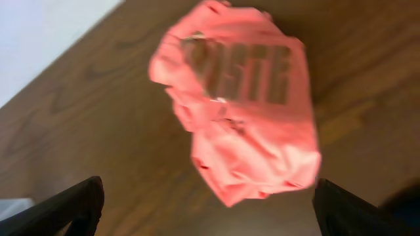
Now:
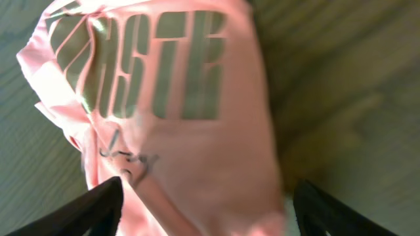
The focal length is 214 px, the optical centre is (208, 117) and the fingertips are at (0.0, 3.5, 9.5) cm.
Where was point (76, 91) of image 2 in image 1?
[200, 83]
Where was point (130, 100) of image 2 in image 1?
[234, 91]
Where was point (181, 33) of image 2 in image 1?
[265, 56]
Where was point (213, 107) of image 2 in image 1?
[284, 98]
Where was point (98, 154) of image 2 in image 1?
[209, 120]
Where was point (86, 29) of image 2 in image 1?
[207, 49]
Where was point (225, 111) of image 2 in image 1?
[290, 100]
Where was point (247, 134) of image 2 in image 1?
[300, 113]
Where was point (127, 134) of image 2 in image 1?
[231, 109]
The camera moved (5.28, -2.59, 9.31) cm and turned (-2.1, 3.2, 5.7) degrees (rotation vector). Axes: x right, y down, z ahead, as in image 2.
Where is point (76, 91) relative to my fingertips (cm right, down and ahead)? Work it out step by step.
Match in image 1: (200, 83)
Lens distortion: small
Corrected for the turn = (200, 83) rotated by (2.1, -3.2, -5.7) degrees = (184, 76)
Shift in x = 184 − 76 = 108 px
Pixels from centre = 184 − 208 = -24 px
Depth = (focal length × move right − pixels from centre × move ahead) ÷ shift = (214 × 5.28 − (-24) × 9.31) ÷ 108 = (1129.92 − (-223.44)) ÷ 108 = 1353.36 ÷ 108 = 12.5 cm
Right of the camera = (x − centre x) × depth ÷ focal length = (76 − 208) × 12.5 ÷ 214 = -7.7 cm
Down from the camera = (y − centre y) × depth ÷ focal length = (91 − 117) × 12.5 ÷ 214 = -1.5 cm
Offset = (right, down, depth) − fingertips = (-7.7, -1.5, 12.5) − (0.0, 3.5, 9.5) = (-7.7, -5.0, 3.0) cm
Is that point where the fingertips would close? no
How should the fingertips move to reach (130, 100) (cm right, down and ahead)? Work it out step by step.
Match in image 1: (234, 91)
Lens distortion: small
Corrected for the turn = (234, 91) rotated by (2.1, -3.2, -5.7) degrees = (219, 81)
Shift in x = 219 − 130 = 89 px
Pixels from centre = 219 − 208 = 11 px
Depth = (focal length × move right − pixels from centre × move ahead) ÷ shift = (214 × 5.28 − 11 × 9.31) ÷ 89 = (1129.92 − 102.41) ÷ 89 = 1027.51 ÷ 89 = 11.5 cm
Right of the camera = (x − centre x) × depth ÷ focal length = (130 − 208) × 11.5 ÷ 214 = -4.2 cm
Down from the camera = (y − centre y) × depth ÷ focal length = (100 − 117) × 11.5 ÷ 214 = -0.9 cm
Offset = (right, down, depth) − fingertips = (-4.2, -0.9, 11.5) − (0.0, 3.5, 9.5) = (-4.2, -4.4, 2.0) cm
Is that point where the fingertips would close? no
